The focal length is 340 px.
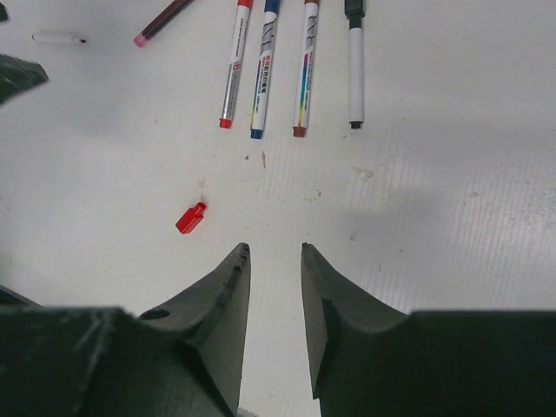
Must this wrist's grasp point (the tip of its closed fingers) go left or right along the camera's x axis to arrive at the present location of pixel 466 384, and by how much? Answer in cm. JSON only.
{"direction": "right", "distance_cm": 1.8}

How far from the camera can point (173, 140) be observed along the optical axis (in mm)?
326

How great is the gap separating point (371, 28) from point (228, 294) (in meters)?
0.23

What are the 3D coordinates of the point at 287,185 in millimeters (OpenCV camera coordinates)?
(7, -21, 280)

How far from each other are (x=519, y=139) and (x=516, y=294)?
101 mm

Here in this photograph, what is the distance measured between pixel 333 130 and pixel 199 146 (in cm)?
12.8

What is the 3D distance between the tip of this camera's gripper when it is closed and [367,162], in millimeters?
134

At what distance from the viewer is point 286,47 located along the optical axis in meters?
0.27

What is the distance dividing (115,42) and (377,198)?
30.9cm

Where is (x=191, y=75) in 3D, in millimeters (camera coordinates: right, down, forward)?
(-81, -126, 312)

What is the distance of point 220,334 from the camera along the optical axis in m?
0.07

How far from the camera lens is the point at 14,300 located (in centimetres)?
45.7

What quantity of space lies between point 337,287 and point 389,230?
6.66 inches

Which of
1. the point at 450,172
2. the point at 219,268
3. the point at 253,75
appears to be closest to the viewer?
the point at 219,268

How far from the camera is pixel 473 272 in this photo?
0.750 ft

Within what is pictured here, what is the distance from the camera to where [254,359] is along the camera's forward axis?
1.006 ft

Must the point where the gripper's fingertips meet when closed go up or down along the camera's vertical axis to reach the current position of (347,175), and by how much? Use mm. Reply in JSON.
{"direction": "up", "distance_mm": 44}

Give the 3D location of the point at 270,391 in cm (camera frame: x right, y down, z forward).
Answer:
(-0.8, 16.2, 30.2)

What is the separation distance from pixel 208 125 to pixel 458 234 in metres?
0.22

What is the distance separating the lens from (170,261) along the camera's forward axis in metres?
0.34

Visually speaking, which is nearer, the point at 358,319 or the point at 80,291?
the point at 358,319

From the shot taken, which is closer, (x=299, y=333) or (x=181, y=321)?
(x=181, y=321)

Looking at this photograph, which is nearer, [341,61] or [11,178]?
[341,61]

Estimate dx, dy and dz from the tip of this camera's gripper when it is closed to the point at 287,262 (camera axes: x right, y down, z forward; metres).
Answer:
(0.008, 0.026, 0.137)

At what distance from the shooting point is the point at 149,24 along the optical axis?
0.32 meters

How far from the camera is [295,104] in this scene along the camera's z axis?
26.4cm

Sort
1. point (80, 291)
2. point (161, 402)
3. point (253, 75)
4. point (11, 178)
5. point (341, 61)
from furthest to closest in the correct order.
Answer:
point (11, 178)
point (80, 291)
point (253, 75)
point (341, 61)
point (161, 402)
